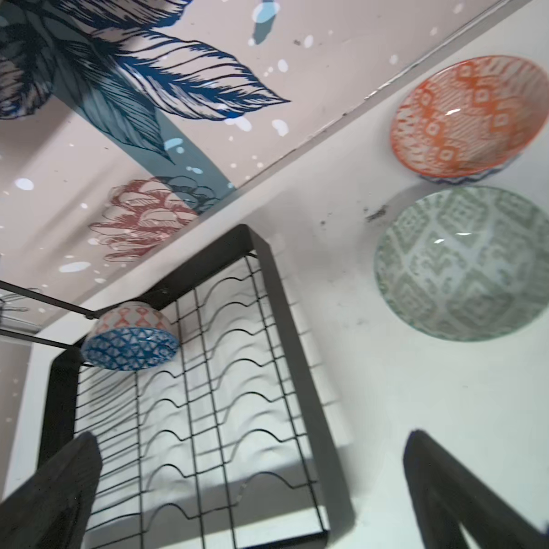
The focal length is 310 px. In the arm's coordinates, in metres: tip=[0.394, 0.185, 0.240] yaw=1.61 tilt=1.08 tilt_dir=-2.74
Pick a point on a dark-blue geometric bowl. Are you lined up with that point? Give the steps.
Dark-blue geometric bowl: at (130, 349)
Going straight down, the gripper lands at: (399, 448)
Error right in the picture ≈ -0.278 m
Error up in the picture ≈ 0.106 m
Picture right, in the arm's axes = (cos(yaw), sin(yaw)) = (cos(1.61), sin(1.61)) = (-0.039, 0.999)
Picture up, in the arm's axes = (-sin(yaw), cos(yaw)) = (-0.999, -0.039)
Move = error right × picture right + error up × picture up = -0.278 × (-0.039, 0.999) + 0.106 × (-0.999, -0.039) = (-0.095, -0.282) m
Goal = tip + move = (0.394, 0.185) + (-0.095, -0.282) = (0.299, -0.097) m
Length of the move = √((-0.095)² + (-0.282)²) = 0.298 m
Lined up (within 0.02 m)? 0.298 ≥ 0.02, so no
